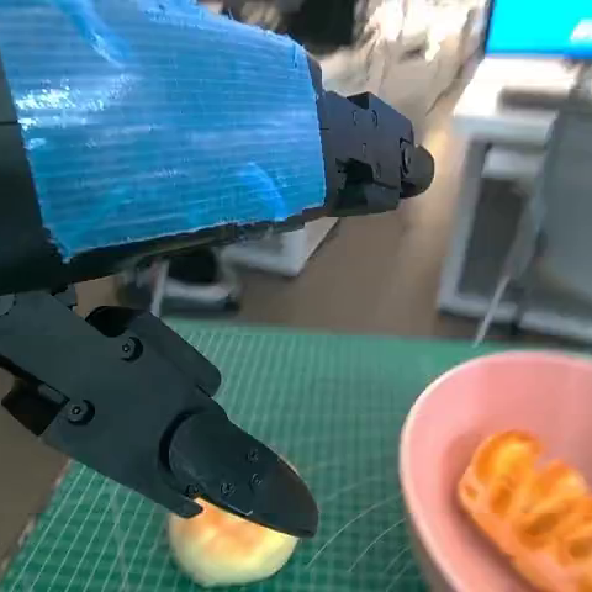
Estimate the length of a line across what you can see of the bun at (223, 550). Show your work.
True size ≈ 6.6 cm
Edges: (168, 528), (276, 572)
Size in the image = √((276 - 168)² + (572 - 528)²) = 117 px
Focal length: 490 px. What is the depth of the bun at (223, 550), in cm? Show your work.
Distance from the camera = focal length × true size / size in the image = 490 × 6.6 / 117 = 27.6 cm
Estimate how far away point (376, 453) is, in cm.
36.6
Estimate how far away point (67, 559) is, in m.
0.283
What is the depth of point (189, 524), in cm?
26.9
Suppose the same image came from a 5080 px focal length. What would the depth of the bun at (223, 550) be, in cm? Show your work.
Distance from the camera = focal length × true size / size in the image = 5080 × 6.6 / 117 = 286.6 cm
